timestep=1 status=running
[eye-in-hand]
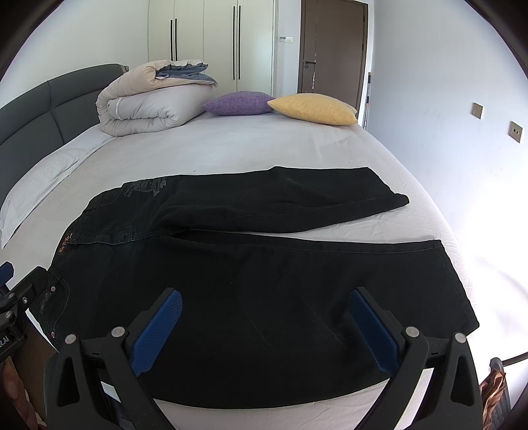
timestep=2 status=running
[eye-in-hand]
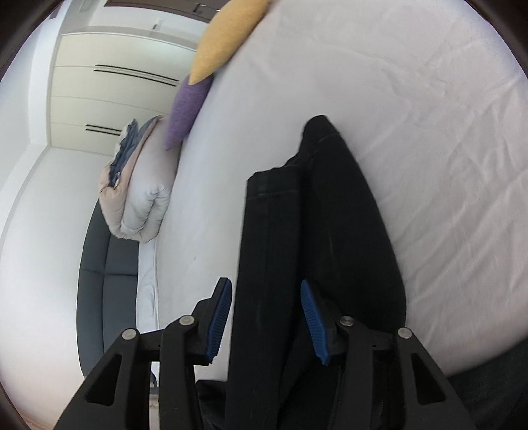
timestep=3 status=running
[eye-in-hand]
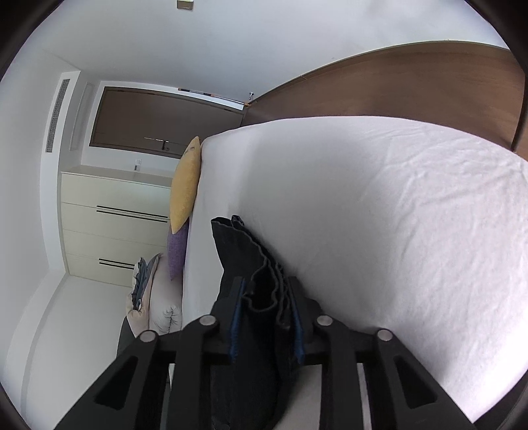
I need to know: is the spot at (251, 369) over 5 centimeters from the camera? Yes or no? yes
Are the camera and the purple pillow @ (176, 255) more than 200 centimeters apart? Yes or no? no
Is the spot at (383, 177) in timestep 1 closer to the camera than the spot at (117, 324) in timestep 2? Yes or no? yes
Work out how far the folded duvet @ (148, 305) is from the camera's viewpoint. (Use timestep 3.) 107.5 centimeters
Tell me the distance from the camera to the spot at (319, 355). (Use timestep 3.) 6.3 centimeters
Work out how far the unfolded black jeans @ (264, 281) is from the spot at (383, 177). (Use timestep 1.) 41.2 centimeters
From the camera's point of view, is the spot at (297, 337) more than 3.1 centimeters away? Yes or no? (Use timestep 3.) yes
